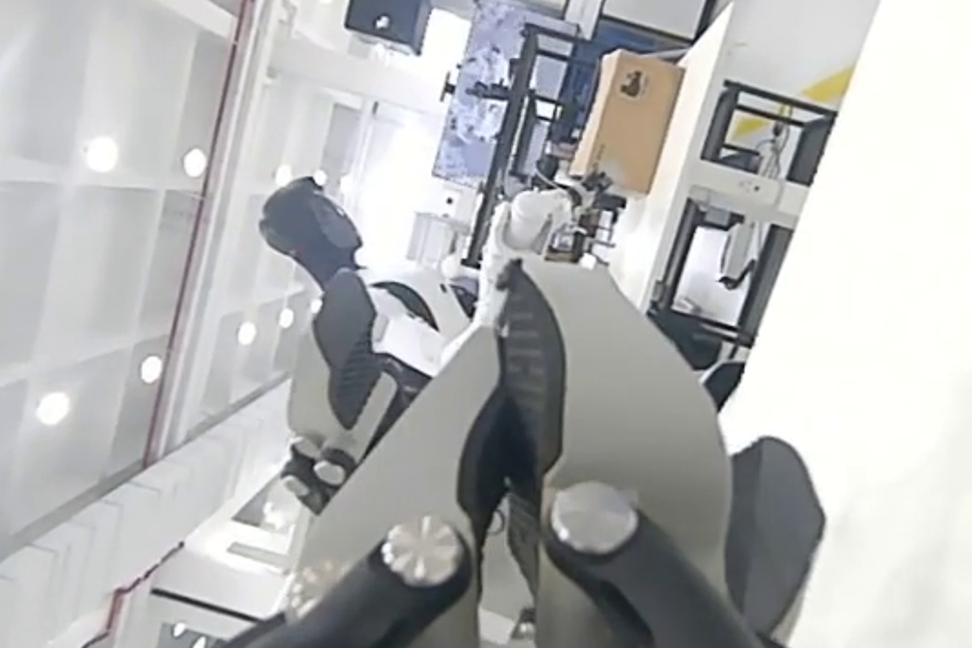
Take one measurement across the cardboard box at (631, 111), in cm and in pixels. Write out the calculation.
True size ~ 28.1 cm
Opposite edges: (609, 179), (649, 56)
Size in the image = sqrt((649 - 609)**2 + (179 - 56)**2) = 129 px
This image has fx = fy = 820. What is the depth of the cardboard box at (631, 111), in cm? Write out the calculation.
Depth = focal length * true size / size in the image = 820 * 28.1 / 129 = 178.6 cm
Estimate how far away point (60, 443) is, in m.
4.475
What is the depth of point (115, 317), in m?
4.580
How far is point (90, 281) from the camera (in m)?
4.343
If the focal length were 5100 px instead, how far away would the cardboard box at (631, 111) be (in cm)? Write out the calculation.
Depth = focal length * true size / size in the image = 5100 * 28.1 / 129 = 1110.9 cm
